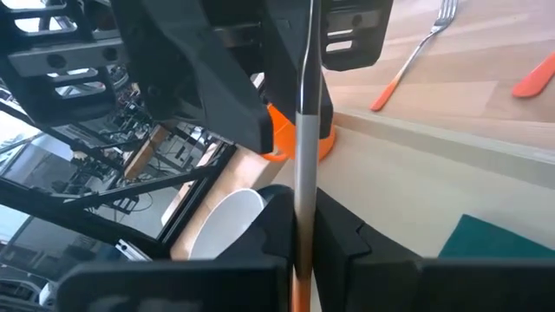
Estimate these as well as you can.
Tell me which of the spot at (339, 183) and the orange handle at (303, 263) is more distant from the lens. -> the spot at (339, 183)
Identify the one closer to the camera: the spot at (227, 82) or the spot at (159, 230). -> the spot at (227, 82)
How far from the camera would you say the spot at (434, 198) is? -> 26.4 cm
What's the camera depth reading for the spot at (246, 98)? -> 8.2 cm
